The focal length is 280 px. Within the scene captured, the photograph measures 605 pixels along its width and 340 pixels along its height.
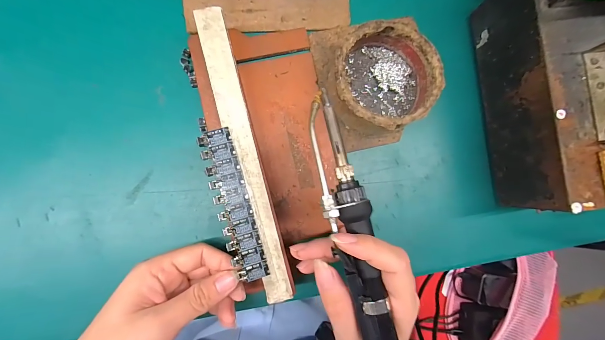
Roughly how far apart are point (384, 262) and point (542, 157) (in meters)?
0.146

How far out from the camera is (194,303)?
18.3 cm

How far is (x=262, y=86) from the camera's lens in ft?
0.791

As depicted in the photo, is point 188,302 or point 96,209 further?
point 96,209

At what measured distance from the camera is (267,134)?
9.40 inches

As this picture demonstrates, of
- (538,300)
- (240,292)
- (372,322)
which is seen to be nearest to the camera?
(372,322)

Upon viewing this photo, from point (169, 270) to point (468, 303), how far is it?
539mm

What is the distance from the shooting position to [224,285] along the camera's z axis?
19.3 centimetres

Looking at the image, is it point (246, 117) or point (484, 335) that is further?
point (484, 335)

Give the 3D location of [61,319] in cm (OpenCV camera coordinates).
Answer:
(-18.6, 11.5, 21.8)

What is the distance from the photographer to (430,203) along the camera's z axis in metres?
0.254

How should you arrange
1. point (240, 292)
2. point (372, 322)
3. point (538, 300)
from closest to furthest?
point (372, 322) < point (240, 292) < point (538, 300)

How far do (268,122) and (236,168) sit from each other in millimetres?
57

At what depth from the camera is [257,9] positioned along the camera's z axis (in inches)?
9.84

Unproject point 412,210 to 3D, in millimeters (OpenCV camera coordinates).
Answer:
(98, 36, 252)

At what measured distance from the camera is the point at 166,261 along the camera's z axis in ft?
0.638

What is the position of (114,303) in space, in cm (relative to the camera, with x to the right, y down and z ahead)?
(-11.7, 8.3, 17.6)

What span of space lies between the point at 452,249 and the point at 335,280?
0.130 m

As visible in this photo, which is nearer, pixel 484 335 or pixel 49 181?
pixel 49 181

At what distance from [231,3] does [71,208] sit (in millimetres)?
218

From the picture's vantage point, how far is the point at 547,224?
0.875ft

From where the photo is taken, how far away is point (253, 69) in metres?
0.242

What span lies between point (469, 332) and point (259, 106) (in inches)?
20.99
